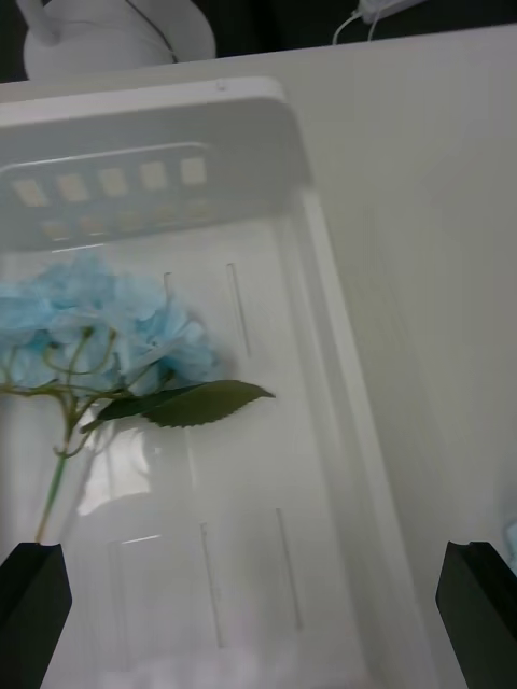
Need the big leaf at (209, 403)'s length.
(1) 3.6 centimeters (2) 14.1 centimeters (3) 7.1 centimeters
(3) 7.1 centimeters
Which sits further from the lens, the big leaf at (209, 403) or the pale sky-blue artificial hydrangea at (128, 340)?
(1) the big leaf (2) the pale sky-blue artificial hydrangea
(1) the big leaf
